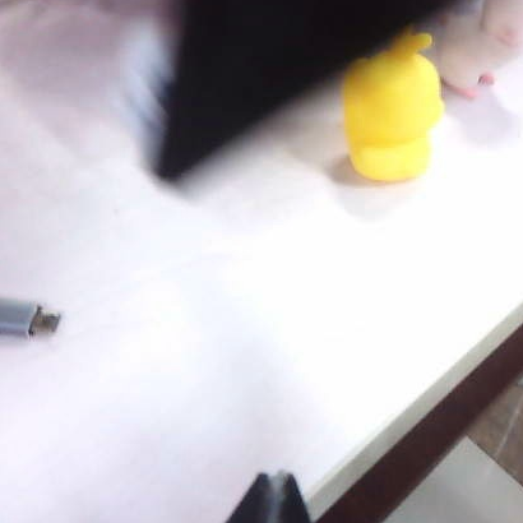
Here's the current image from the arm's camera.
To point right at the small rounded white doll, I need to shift 0.08 m to the right and 0.04 m up.
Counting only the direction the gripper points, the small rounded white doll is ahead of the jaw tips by 0.22 m.
